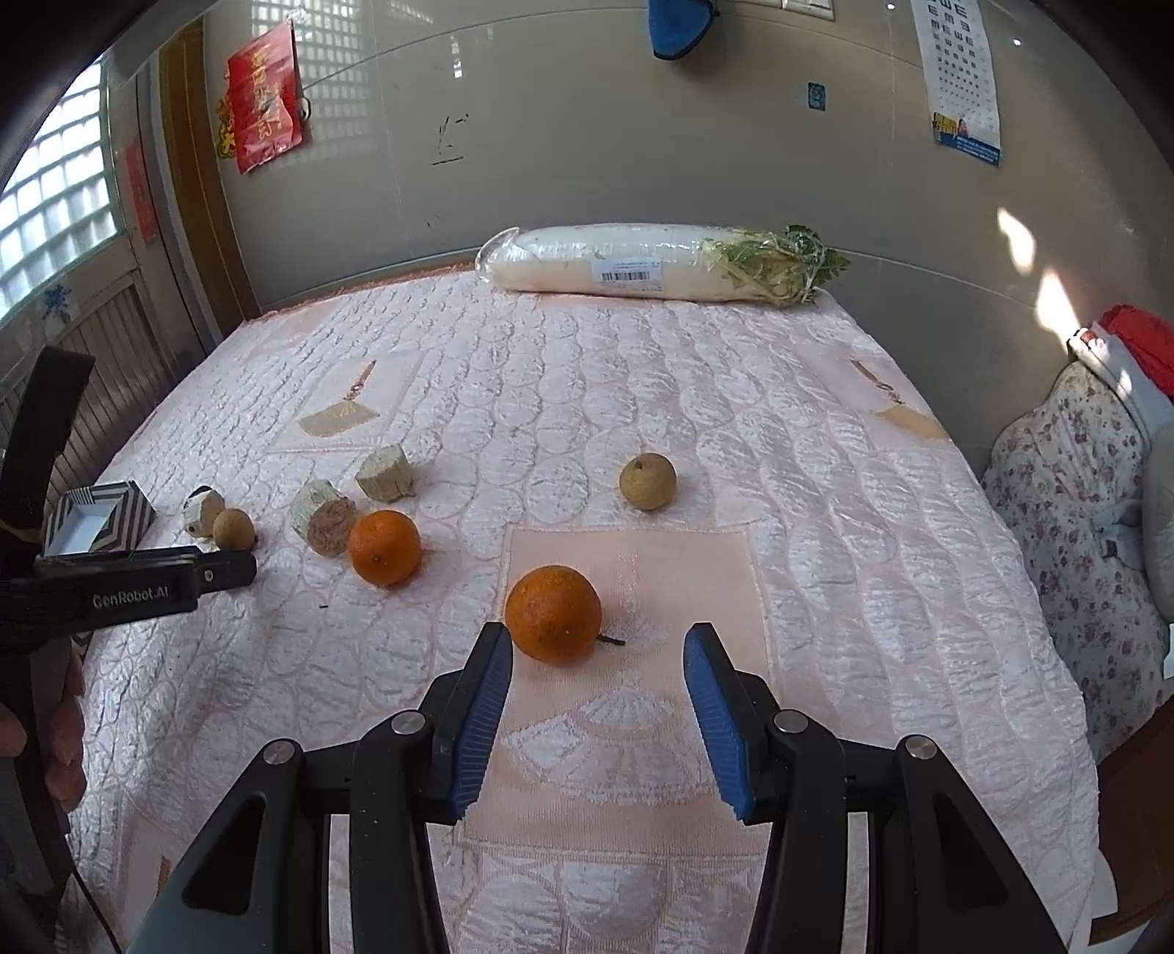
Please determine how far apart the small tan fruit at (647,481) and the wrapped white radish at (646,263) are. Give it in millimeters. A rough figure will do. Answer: 242 mm.
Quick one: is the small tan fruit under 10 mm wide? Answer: No.
